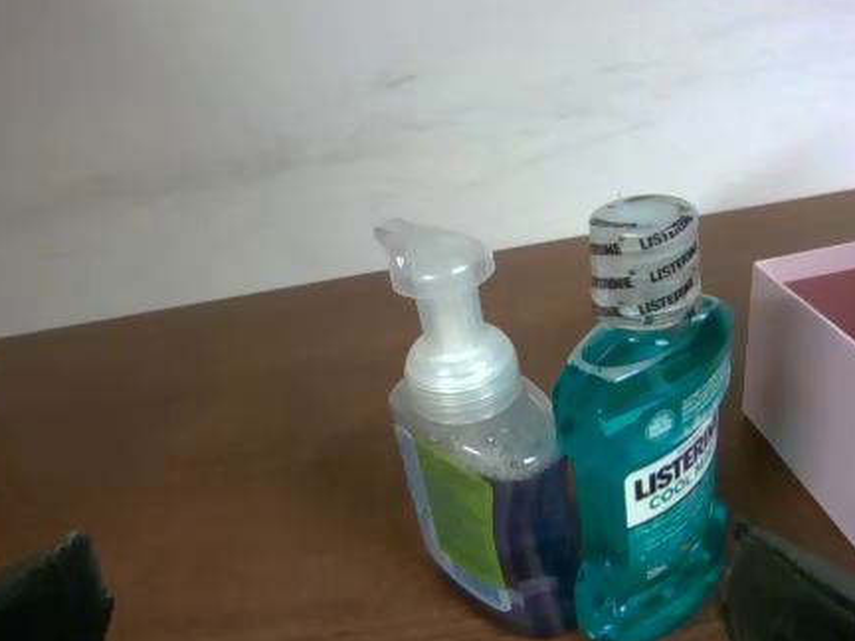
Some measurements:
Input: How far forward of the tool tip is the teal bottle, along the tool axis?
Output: Looks like 0.100 meters.
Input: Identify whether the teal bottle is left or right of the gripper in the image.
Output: Right, that's it.
